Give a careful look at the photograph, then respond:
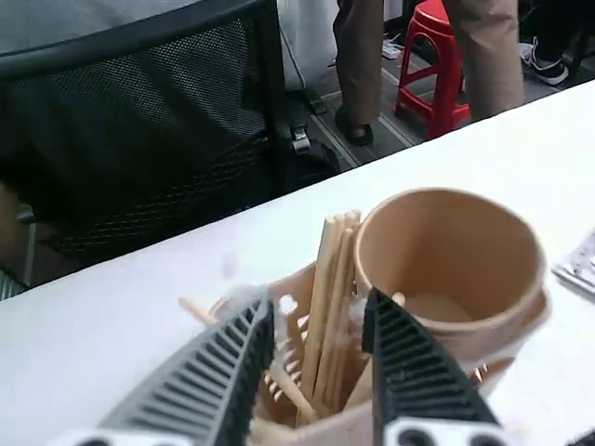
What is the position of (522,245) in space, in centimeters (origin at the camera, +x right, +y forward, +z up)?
(9.6, 18.1, -0.9)

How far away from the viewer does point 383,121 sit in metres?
1.913

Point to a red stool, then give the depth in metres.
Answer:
(446, 65), 1.576 metres

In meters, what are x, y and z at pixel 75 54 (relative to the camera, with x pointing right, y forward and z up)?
(-0.237, 0.450, 0.181)

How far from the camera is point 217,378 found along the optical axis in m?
0.093

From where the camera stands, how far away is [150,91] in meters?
0.550

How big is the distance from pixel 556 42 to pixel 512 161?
1944 mm

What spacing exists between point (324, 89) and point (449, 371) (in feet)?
7.200

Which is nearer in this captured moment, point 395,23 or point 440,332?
point 440,332

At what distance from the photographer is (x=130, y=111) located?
1.834 ft

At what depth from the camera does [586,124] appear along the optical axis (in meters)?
0.483

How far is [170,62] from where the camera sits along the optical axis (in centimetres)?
53.2

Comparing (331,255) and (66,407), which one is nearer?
(331,255)

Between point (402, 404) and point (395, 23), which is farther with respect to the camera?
point (395, 23)

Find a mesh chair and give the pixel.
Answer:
(140,139)

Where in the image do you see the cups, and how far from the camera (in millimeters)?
(456, 269), 223 millimeters

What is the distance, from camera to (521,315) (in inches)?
6.21

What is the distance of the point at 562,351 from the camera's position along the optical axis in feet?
1.047

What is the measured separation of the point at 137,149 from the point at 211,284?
0.296 m

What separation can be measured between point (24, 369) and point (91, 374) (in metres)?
0.069
